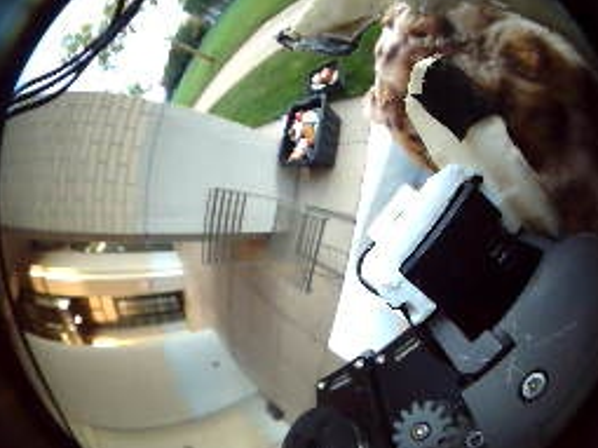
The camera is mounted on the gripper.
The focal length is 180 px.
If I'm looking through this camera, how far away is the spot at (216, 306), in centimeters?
Estimated at 323.5cm.
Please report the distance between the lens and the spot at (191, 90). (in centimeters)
About 416.2cm from the camera.
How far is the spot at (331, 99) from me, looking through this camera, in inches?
The spot at (331, 99) sits about 53.9in away.
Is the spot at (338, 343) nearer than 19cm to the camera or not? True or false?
False
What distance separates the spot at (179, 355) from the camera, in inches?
Roughly 104.6in from the viewpoint.
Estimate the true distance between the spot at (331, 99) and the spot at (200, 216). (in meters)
Estimated: 1.446m.
